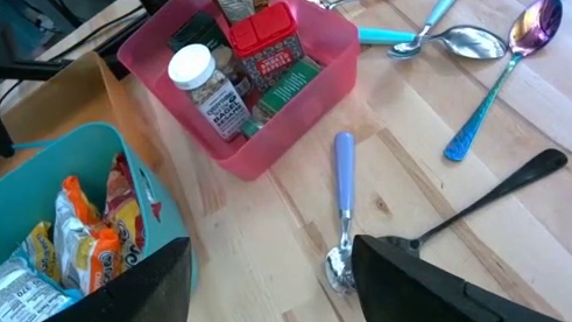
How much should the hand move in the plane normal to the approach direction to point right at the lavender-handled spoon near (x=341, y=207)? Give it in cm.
Right 8.0cm, down 8.0cm
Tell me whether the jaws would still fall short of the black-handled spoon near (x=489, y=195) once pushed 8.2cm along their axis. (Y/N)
Y
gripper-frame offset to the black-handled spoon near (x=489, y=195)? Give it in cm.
Right 19.4cm, down 5.6cm, forward 19.6cm
